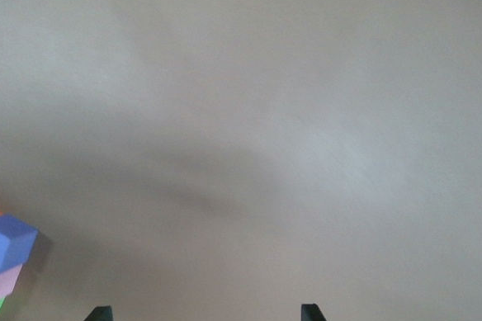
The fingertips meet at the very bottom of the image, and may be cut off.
Q: lateral offset of the block near <2, 239> from the end effector's fingertips.
12.4 in left.

how far till the fingertips are even with the block near <2, 239>
11.6 in.

